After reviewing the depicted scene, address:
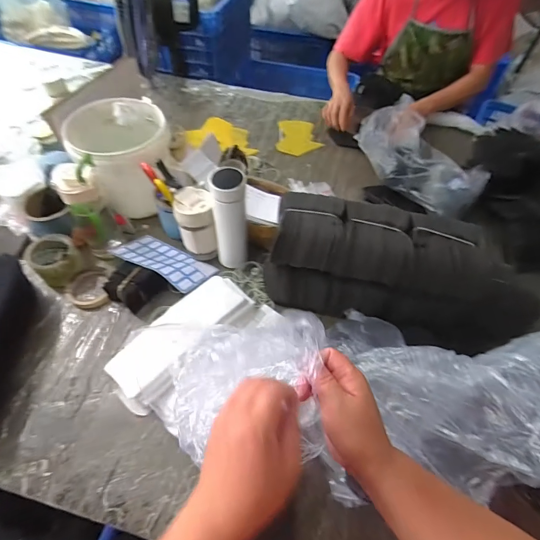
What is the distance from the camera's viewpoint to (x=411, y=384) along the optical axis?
409mm

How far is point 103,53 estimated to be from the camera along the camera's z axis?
7.142 feet

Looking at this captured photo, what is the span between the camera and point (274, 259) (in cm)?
61.2

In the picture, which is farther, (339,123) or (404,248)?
(339,123)

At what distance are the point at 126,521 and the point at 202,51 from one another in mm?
1496

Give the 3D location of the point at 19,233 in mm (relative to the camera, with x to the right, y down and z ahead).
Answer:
(-585, -86, 803)

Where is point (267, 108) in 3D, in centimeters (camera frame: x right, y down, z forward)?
(-0.8, -52.3, 110.8)

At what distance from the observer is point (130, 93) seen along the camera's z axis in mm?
922

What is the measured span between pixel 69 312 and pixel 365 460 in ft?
2.051

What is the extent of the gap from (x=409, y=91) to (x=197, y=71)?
0.852 meters

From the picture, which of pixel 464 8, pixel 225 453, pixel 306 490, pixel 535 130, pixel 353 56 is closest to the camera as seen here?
pixel 225 453

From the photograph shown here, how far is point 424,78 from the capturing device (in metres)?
1.064

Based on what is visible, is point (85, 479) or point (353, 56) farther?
point (353, 56)

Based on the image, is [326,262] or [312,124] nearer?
[326,262]

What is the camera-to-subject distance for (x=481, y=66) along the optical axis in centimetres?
99.0

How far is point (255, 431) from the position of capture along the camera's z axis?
0.267 m

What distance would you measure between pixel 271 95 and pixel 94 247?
0.775 meters

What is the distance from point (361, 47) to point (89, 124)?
0.823m

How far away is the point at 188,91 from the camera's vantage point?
1169 millimetres

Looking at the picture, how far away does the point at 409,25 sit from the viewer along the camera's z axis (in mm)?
968

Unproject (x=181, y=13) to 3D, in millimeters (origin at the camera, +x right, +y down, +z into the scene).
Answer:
(-269, -781, 1045)

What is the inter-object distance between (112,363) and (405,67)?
1.146m

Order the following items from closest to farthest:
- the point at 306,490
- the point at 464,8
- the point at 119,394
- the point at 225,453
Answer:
the point at 225,453, the point at 306,490, the point at 119,394, the point at 464,8
